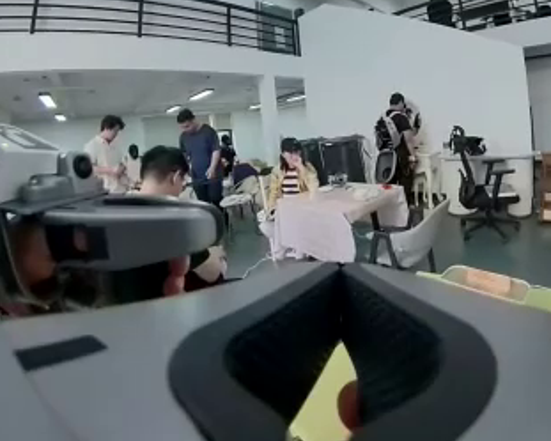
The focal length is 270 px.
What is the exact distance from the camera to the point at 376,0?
5.693 m

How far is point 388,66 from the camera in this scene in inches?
128.83

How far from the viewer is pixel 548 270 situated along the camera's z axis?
4.837ft

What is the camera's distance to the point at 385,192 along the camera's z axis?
181.1 centimetres

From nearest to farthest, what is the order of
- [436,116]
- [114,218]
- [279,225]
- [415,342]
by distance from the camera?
[415,342] → [114,218] → [279,225] → [436,116]

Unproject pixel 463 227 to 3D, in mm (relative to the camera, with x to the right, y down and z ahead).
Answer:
(1997, 195, 2511)

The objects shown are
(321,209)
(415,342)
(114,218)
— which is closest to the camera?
(415,342)

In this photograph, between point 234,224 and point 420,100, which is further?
point 234,224

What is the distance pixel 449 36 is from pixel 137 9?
4641 mm

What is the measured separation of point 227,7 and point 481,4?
16.286 ft

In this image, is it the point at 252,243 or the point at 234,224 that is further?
the point at 234,224

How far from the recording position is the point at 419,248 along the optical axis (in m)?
1.433

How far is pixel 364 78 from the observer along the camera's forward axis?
3.723 meters

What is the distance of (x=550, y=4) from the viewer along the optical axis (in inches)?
80.41

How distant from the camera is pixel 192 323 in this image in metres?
0.075

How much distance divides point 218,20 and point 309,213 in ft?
13.752

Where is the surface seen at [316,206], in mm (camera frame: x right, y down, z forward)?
(269, -90, 1812)

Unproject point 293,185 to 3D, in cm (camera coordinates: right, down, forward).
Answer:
(15.2, -31.1, 240.6)

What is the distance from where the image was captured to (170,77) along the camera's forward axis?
412.0cm

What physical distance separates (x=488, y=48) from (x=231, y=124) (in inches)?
351.43

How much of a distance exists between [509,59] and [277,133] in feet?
13.467

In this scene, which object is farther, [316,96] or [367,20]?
[316,96]

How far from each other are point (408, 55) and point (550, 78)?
10.980 feet
